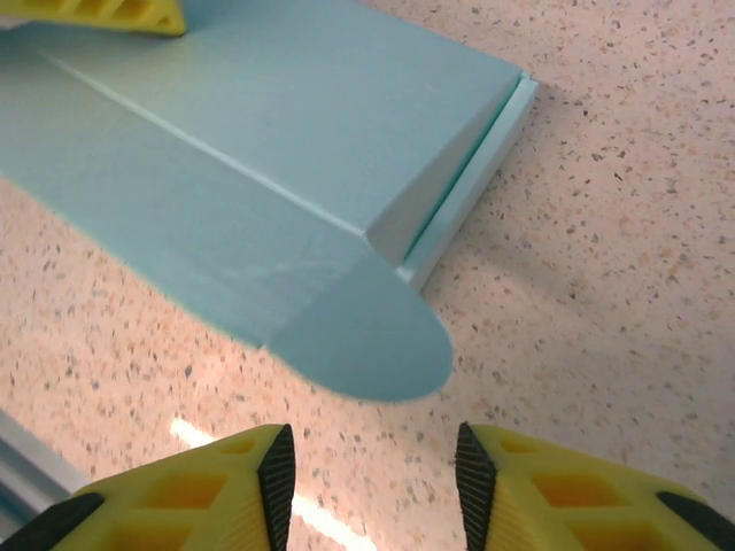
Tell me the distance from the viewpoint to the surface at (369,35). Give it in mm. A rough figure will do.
roughly 161 mm
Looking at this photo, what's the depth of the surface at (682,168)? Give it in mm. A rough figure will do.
roughly 182 mm
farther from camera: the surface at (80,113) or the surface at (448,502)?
the surface at (448,502)
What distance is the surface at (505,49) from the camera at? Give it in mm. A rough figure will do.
roughly 207 mm
